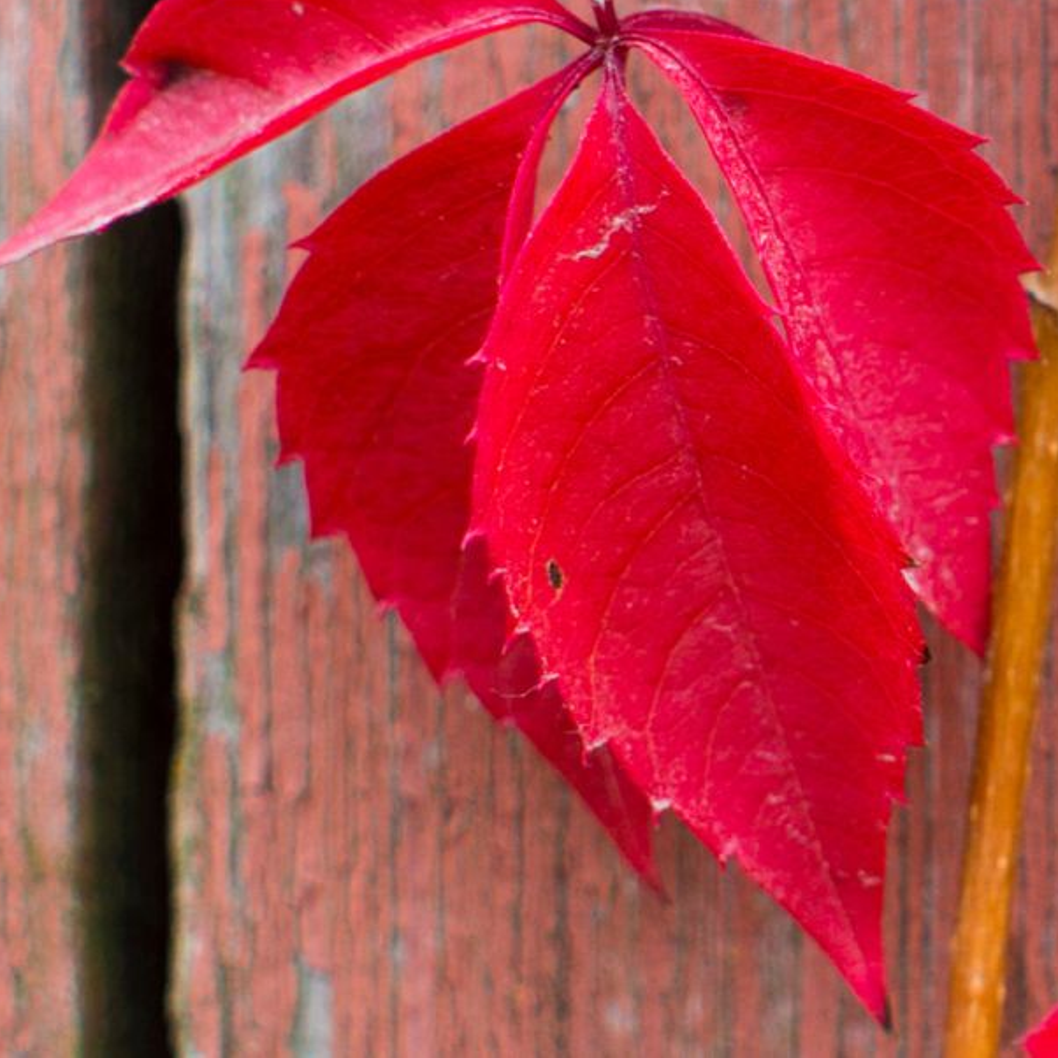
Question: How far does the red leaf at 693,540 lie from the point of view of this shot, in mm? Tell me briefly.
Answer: Approximately 186 mm.

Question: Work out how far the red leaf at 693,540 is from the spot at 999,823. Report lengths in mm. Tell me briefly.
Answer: Approximately 53 mm.

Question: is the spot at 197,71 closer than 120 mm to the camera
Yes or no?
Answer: no

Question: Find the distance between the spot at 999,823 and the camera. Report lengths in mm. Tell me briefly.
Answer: Maybe 216 mm.

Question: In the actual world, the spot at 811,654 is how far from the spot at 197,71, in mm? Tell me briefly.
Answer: About 74 mm, straight-line.

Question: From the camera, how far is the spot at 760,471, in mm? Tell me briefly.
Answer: Approximately 184 mm.

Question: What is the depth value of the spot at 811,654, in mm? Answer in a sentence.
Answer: The depth is 186 mm.

